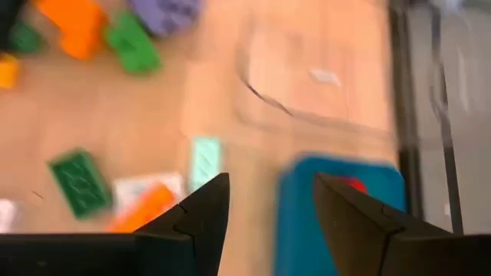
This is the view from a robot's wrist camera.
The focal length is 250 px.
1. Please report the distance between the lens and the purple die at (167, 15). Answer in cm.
Depth: 26.9 cm.
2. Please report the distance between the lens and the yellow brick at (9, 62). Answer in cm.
Depth: 26.1 cm.
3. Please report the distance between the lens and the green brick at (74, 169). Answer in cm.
Depth: 23.9 cm.
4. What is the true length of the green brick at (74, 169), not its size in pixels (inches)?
2.4 in, roughly.
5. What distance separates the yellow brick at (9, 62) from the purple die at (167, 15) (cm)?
About 17.4 cm, straight-line.
